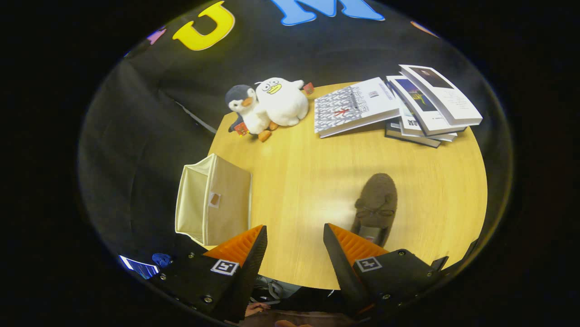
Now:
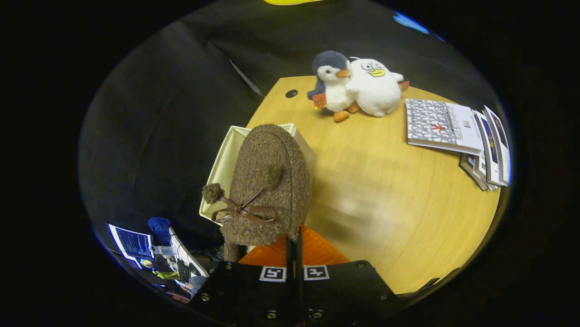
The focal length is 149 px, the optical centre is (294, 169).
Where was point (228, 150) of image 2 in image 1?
[186, 186]
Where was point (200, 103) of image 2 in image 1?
[168, 150]
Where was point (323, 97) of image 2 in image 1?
[243, 126]
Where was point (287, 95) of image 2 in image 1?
[229, 130]
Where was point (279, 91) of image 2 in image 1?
[224, 128]
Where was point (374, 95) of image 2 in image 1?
[277, 109]
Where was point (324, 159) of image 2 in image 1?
[257, 174]
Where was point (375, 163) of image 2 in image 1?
[295, 164]
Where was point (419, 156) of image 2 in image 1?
[334, 144]
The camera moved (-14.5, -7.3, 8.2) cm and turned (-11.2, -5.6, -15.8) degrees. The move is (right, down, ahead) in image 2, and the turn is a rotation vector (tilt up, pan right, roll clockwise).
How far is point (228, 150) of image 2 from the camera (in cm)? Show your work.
In image 1: (186, 186)
Lens distortion: too large to triangulate
Depth ~ 35.3 cm
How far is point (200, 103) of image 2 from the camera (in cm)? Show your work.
In image 1: (168, 150)
Lens distortion: too large to triangulate
Depth ~ 64.6 cm
